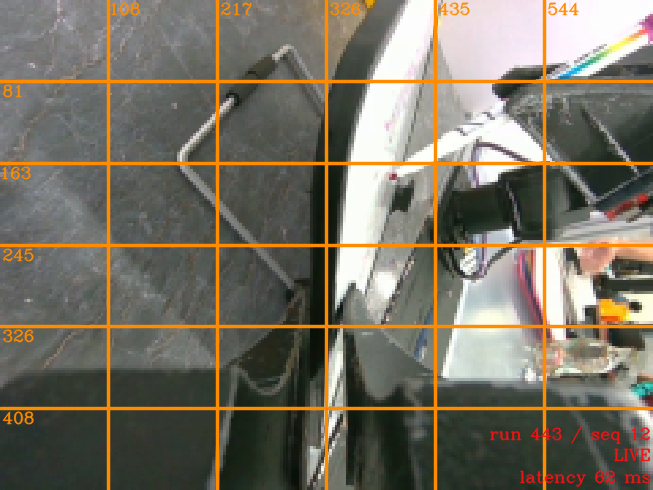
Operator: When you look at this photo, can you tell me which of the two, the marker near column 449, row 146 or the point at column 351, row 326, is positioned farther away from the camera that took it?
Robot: The more distant is the marker near column 449, row 146.
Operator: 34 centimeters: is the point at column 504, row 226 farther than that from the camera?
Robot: Yep
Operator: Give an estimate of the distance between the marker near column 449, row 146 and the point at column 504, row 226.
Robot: Around 33.2 centimeters, point to point.
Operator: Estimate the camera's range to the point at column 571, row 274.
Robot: It's roughly 139.2 centimeters from the lens.
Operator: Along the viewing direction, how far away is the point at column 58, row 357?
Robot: Approximately 14.6 centimeters.
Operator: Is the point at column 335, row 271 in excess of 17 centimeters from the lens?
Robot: Nope
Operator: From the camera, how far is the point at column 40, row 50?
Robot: I'd estimate 15.9 centimeters.
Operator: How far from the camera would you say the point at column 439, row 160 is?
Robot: Depth: 54.9 centimeters.
